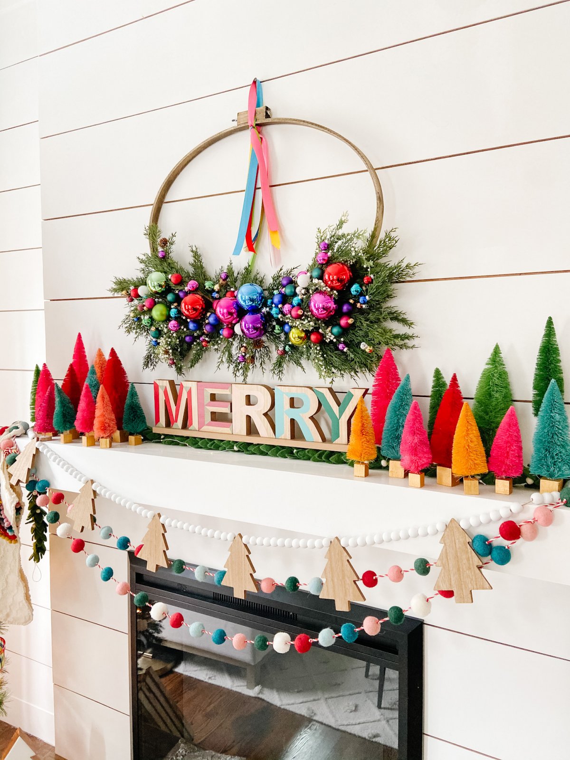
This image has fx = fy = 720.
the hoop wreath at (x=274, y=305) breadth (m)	0.68
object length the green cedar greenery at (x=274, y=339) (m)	0.61
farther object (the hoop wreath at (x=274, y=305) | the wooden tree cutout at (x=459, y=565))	hoop wreath
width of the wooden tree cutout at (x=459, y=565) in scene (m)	0.08
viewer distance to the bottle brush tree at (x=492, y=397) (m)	1.41
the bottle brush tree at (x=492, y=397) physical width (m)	0.07
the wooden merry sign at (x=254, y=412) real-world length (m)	0.45
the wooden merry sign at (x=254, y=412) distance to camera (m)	1.64
